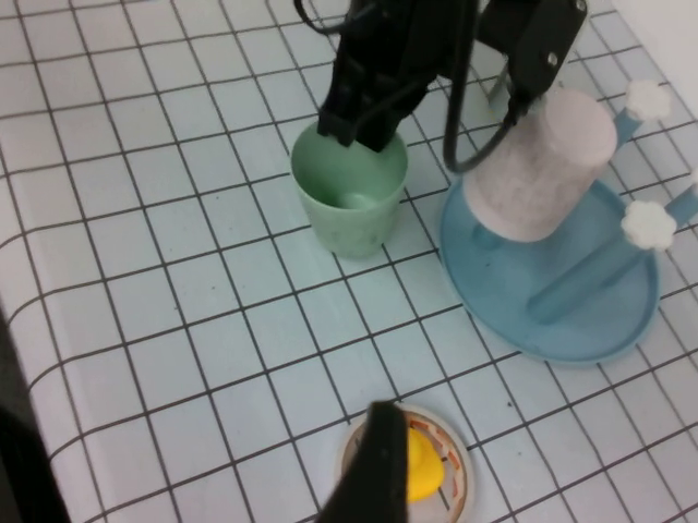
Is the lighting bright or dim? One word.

Bright

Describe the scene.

A table covered with a white cloth with a dark grid pattern holds a pale green cup, a blue rack with upright arms and white flower-shaped tips, and a small patterned plate with something yellow on it. A pinkish-white cup hangs tilted on the rack. Dark robot or gripper parts reach in from the top and bottom of the view.

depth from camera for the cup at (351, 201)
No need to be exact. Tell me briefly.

50 cm, roughly.

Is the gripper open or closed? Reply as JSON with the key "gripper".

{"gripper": "open"}

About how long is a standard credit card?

About 8.6 cm

